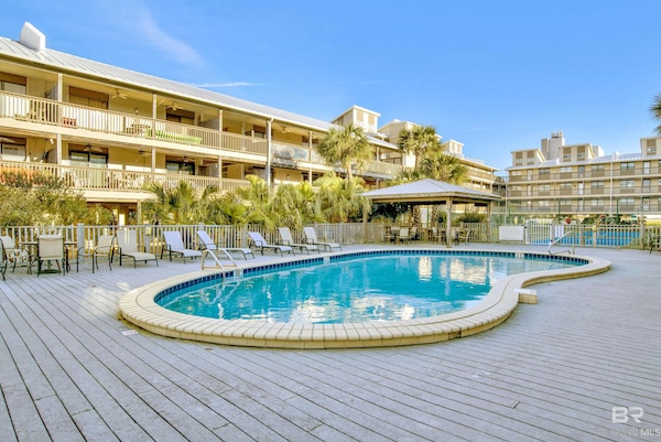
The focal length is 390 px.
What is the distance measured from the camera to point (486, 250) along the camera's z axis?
15742 mm

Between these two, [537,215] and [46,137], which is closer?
[46,137]

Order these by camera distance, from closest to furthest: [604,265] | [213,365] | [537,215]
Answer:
[213,365] → [604,265] → [537,215]

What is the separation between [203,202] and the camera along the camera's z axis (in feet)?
44.3

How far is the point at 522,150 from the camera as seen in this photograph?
5220cm

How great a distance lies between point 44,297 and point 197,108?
15.6m

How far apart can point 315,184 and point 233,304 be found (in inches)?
492

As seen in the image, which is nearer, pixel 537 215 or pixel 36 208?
pixel 36 208

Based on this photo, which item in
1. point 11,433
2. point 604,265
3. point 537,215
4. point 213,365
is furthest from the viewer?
point 537,215

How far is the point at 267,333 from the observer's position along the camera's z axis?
3989 mm

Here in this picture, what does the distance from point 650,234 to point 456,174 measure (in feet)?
39.5

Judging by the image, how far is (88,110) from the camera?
15463mm

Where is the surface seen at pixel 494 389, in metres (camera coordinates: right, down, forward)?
(1.22, 1.26, 2.94)

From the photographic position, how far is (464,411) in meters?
2.59

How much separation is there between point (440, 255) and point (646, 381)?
12.6 metres

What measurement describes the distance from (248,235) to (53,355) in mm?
10488

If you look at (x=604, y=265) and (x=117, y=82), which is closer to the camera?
(x=604, y=265)

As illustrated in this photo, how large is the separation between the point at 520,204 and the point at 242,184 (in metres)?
43.7

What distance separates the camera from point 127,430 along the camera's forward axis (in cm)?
233

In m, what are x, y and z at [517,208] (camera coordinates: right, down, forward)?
(24.16, -1.58, 50.80)

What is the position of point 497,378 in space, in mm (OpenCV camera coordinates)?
(1340, 1264, 3158)

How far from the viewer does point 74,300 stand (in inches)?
234

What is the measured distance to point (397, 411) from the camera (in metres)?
2.59
